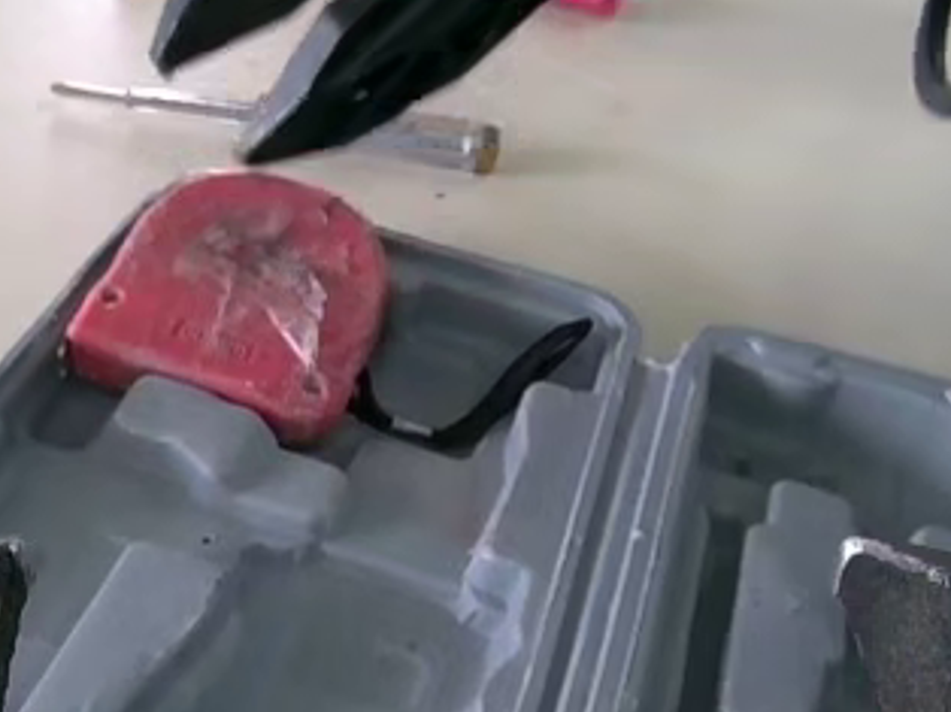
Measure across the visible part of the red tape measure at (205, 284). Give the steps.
True size ≈ 5.9 cm
Endpoints: (112, 256), (375, 336)
Apparent size = √((375 - 112)² + (336 - 256)²) = 275 px
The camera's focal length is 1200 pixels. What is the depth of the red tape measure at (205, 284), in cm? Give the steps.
Distance from the camera = focal length × true size / apparent size = 1200 × 5.9 / 275 = 25.7 cm
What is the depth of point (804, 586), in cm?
21.6
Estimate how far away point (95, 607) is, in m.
0.20
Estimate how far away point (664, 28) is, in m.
0.41
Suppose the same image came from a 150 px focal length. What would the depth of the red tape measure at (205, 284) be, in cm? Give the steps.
Distance from the camera = focal length × true size / apparent size = 150 × 5.9 / 275 = 3.2 cm
